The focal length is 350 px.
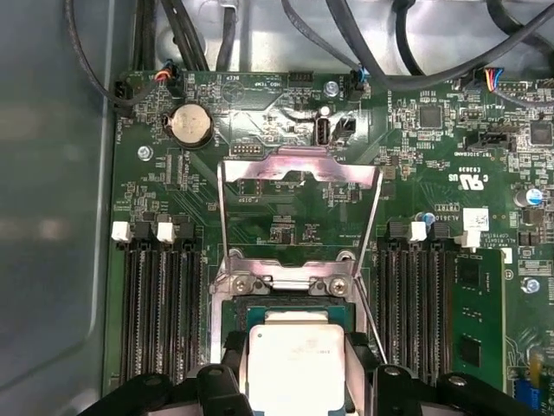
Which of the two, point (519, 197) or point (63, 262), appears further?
point (519, 197)

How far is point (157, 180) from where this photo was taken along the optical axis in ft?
0.568

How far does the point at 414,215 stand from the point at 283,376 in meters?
0.100

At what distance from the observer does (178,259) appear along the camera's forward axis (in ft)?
0.548

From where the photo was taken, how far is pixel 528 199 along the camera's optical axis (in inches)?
6.52

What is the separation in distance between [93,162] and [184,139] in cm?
4.4

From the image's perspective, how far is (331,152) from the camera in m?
0.175

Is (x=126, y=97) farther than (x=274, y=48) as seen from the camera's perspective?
No

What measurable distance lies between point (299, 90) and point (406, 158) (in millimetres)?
65

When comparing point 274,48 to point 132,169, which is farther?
point 274,48

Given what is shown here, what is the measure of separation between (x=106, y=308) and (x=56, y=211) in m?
0.058

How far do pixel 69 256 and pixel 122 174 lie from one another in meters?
0.049

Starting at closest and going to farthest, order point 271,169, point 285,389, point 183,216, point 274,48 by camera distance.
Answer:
point 271,169, point 285,389, point 183,216, point 274,48

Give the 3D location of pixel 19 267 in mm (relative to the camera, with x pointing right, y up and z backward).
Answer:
(-86, -19, -114)

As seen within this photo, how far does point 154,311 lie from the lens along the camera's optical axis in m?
0.166

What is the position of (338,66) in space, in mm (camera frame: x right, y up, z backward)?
(36, 81, -192)

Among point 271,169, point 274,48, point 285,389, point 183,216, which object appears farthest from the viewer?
point 274,48

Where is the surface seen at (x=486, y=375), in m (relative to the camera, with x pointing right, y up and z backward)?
(0.088, -0.068, -0.141)

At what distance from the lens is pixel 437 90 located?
179 millimetres

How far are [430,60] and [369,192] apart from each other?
88mm

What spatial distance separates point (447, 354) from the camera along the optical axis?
0.163 metres

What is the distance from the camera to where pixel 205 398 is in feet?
0.301

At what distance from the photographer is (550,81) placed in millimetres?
179
